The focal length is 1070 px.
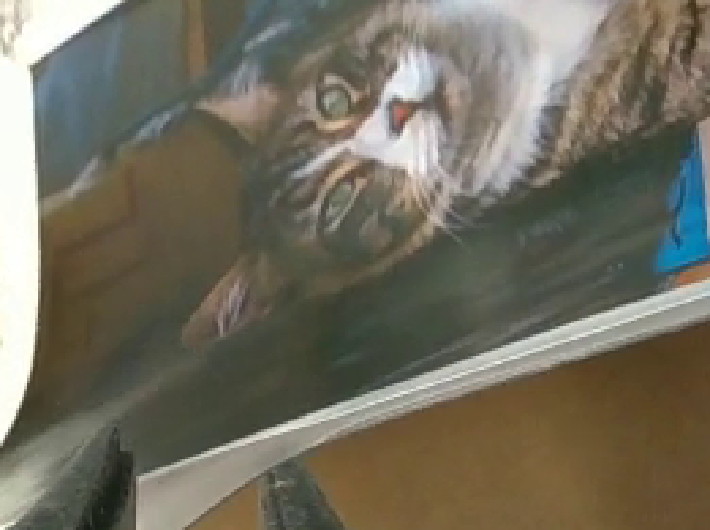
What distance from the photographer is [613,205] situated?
0.833 feet

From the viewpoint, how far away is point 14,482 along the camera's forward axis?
1.119ft

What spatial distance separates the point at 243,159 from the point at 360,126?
4.2cm

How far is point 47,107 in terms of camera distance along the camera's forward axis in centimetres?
39.3

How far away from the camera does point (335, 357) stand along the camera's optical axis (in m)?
0.28

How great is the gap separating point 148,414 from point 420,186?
106mm

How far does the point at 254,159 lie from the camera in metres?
0.32

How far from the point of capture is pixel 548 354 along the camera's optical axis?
0.823ft

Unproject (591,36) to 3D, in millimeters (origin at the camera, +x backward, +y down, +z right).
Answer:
(-272, -56, 57)

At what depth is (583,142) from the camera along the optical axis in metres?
0.26

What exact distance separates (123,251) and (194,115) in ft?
0.16

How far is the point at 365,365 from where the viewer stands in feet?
0.91

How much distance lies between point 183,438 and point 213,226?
6.5 centimetres

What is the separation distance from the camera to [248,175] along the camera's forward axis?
0.32 m

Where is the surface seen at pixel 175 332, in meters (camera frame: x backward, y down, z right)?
(-0.320, 0.021, -0.055)

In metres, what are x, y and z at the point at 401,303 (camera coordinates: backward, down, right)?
(-0.277, 0.010, 0.011)
